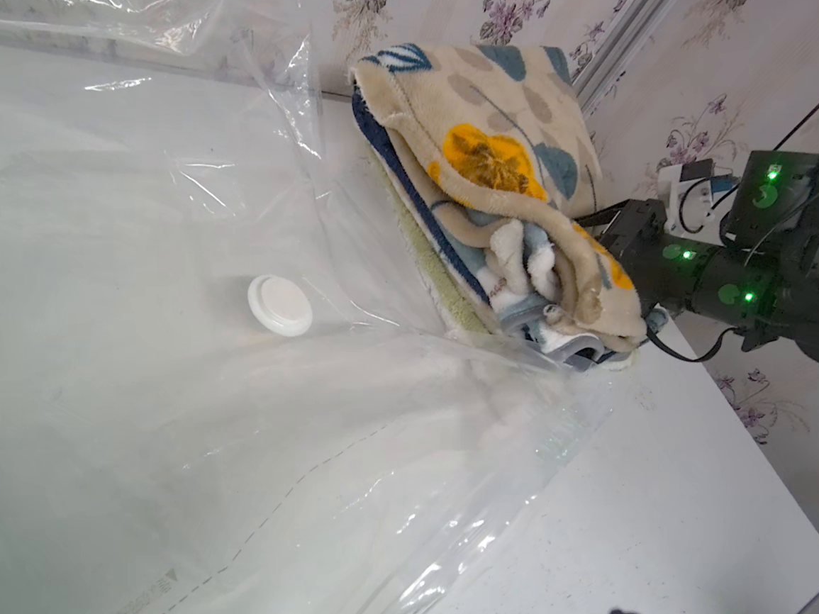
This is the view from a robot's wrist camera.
Turning the photo upside down by spinning it 180 degrees, on which side would the vacuum bag located at (1, 333) appear, right or left?
Right.

If you push the vacuum bag located at (1, 333) toward the centre of the photo, on which side of it are you, left or right?
Left.

